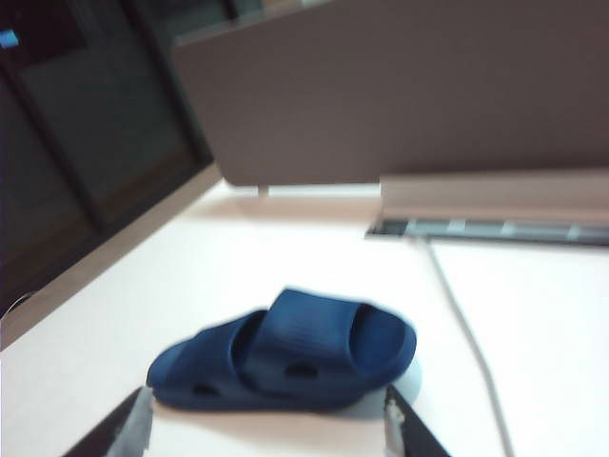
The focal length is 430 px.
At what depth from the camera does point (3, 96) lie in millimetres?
2507

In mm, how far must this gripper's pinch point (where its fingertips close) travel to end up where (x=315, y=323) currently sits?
328

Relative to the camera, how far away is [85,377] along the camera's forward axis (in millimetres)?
615

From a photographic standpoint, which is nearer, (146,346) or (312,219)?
(146,346)

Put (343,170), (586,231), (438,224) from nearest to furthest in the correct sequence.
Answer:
(586,231), (438,224), (343,170)

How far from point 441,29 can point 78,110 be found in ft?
9.625

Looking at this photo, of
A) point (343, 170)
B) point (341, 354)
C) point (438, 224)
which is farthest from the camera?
point (343, 170)

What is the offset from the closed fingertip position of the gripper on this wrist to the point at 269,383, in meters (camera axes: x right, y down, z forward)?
(-0.032, 0.121, 0.344)

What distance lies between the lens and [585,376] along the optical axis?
40.3 cm

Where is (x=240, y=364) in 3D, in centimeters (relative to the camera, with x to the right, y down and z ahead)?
(-7.3, 14.4, 45.6)

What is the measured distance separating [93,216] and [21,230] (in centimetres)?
46.7

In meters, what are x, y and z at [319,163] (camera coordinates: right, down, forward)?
(0.018, -0.123, 0.829)

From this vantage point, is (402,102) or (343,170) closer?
(402,102)

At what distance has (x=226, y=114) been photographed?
0.871 meters

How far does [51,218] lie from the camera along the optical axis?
9.120 feet

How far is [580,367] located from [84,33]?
3.385 metres

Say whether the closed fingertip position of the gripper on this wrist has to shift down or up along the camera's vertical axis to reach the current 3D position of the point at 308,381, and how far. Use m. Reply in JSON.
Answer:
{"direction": "down", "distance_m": 0.111}

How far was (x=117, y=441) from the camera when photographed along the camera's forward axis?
77mm

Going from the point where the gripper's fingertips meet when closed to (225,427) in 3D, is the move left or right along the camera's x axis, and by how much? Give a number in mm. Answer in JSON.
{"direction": "left", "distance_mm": 83}

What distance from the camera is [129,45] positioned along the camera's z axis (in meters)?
3.219

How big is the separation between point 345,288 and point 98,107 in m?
2.995

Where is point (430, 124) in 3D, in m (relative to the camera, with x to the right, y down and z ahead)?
(0.186, -0.158, 0.668)

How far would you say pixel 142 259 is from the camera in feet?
2.885

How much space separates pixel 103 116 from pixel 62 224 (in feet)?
2.640

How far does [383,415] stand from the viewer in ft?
1.410

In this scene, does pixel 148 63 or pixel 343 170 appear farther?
pixel 148 63

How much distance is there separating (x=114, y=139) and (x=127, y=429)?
134.71 inches
